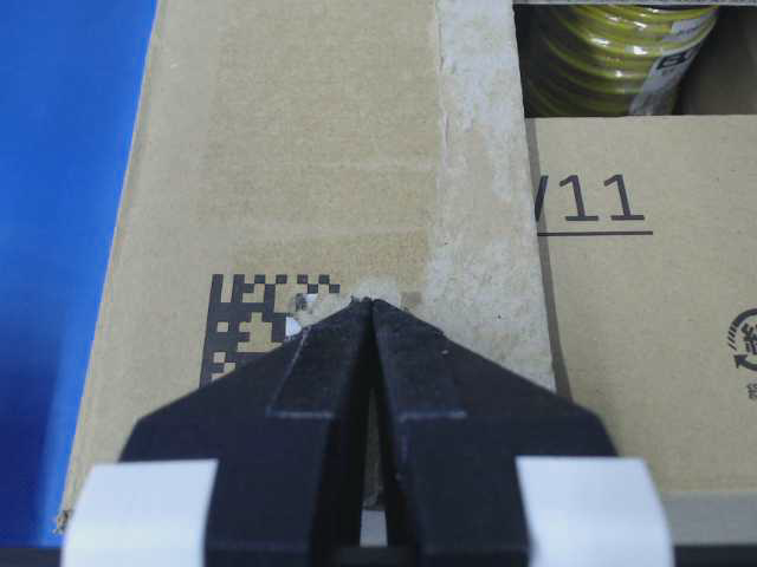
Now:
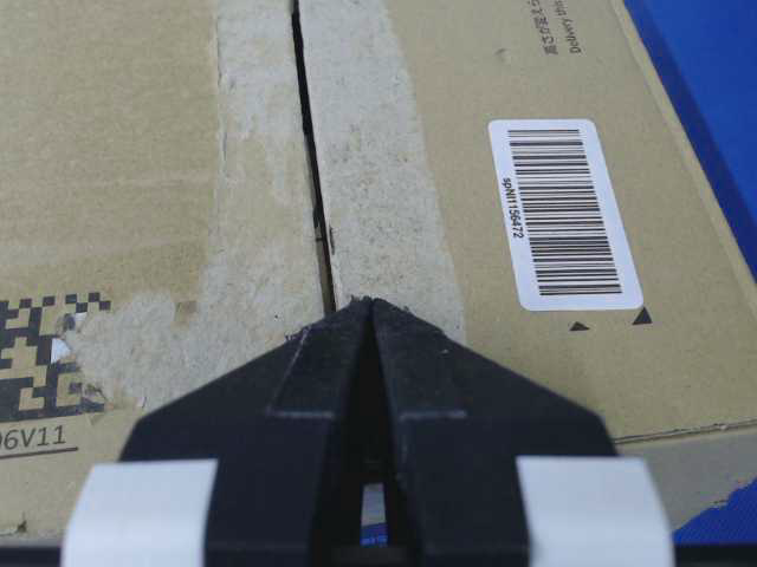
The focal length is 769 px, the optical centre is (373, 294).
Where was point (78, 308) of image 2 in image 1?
[309, 289]
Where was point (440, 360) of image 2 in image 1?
on the gripper
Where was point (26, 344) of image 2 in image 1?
[262, 320]
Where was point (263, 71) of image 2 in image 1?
[484, 57]
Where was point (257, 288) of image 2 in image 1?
[480, 285]
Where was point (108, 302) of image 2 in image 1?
[337, 286]
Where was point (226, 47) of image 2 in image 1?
[447, 29]
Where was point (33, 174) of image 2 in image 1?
[263, 149]
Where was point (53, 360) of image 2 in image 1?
[287, 339]
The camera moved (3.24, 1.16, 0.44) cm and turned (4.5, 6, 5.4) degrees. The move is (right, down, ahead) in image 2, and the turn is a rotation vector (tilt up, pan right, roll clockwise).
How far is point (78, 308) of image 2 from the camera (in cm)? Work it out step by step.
Same point in image 1: (309, 289)
Lens distortion: small
Without the rotation = (309, 289) rotated by (-4.5, -6, -5.4) degrees = (229, 360)
Disparity in x = 229 − 78 = 151 px
Pixels from centre = 229 − 373 = -144 px
Depth = (focal length × move right − pixels from centre × move ahead) ÷ disparity = (769 × 3.24 − (-144) × 0.44) ÷ 151 = (2491.56 − (-63.36)) ÷ 151 = 2554.92 ÷ 151 = 16.9 cm
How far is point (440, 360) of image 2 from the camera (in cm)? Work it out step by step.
Same point in image 1: it moves with the camera, so can't triangulate
Estimated depth ≈ 11.9 cm
